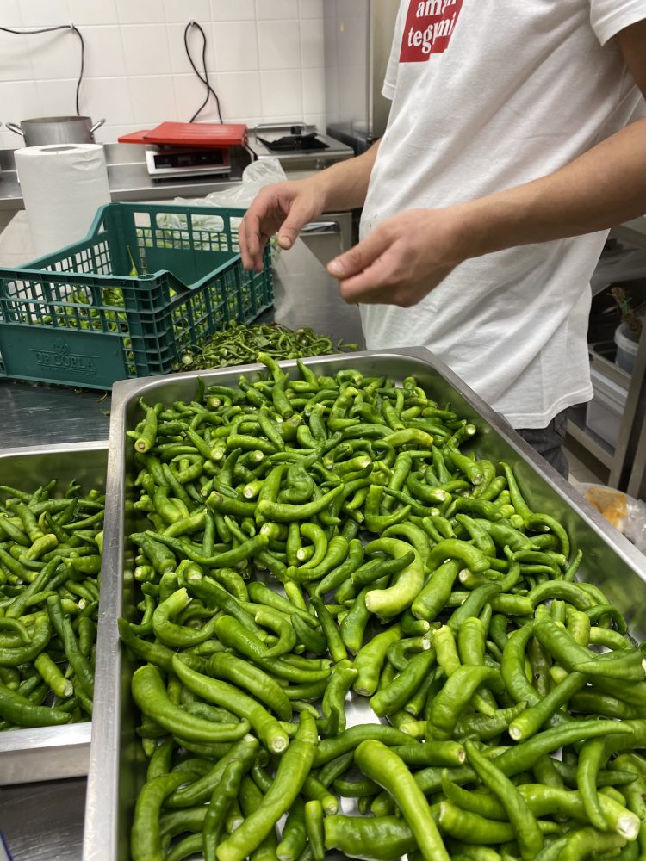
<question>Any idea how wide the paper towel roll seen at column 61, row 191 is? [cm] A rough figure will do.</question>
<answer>About 22 cm across.</answer>
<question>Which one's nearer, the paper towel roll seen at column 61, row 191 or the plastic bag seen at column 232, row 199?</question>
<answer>Going with the paper towel roll.</answer>
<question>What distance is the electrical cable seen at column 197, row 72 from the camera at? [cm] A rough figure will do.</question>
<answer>Its depth is about 267 cm.</answer>
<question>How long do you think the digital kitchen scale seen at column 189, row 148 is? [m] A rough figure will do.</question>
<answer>Roughly 0.34 m at its longest.</answer>
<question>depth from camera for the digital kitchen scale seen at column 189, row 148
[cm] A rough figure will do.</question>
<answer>238 cm from the camera.</answer>
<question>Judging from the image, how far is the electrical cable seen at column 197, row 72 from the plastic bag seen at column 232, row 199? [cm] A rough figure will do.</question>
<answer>Somewhere around 90 cm.</answer>
